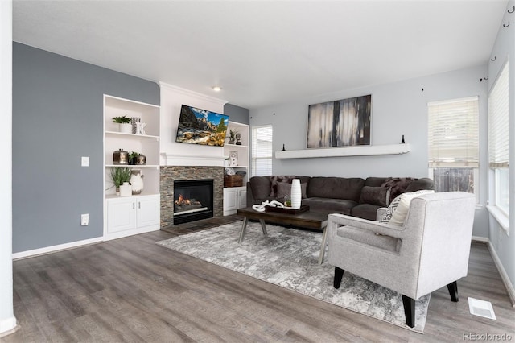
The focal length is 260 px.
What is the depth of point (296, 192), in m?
3.430
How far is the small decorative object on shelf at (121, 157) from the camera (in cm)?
423.4
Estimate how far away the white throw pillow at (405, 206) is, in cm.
199.7
